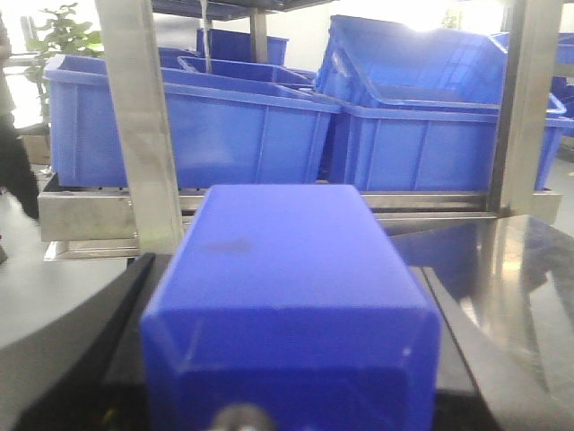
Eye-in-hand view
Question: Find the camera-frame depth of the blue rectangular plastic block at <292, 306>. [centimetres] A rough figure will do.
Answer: 7

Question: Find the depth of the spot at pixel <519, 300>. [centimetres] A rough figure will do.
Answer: 54

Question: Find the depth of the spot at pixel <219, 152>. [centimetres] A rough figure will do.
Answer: 73

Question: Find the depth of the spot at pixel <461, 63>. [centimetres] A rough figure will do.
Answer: 108

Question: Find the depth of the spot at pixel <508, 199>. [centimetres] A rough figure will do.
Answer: 78

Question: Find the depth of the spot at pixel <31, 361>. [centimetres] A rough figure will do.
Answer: 7

